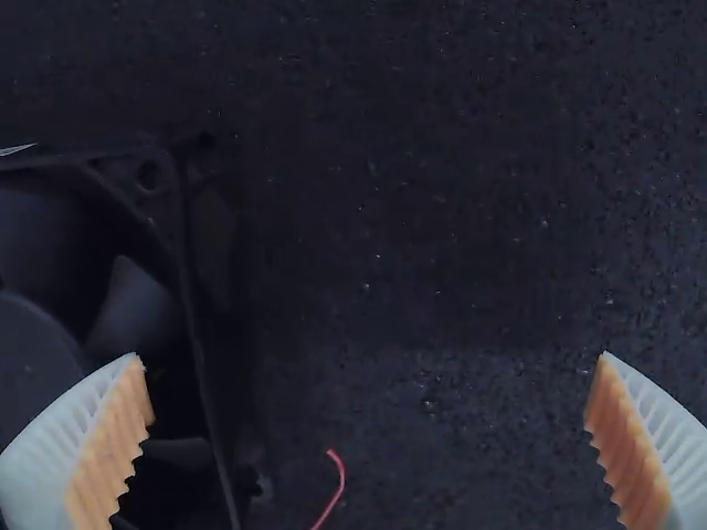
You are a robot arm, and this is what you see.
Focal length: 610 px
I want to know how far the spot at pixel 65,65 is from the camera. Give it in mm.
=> It's 108 mm away.
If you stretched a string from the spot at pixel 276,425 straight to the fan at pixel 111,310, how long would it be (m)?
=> Roughly 0.052 m.
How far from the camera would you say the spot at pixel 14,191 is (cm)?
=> It's 9.1 cm away.
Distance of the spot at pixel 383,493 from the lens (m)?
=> Looks like 0.140 m.
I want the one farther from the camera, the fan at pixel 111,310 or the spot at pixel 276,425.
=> I think the spot at pixel 276,425.
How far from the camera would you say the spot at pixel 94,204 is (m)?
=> Roughly 0.091 m.
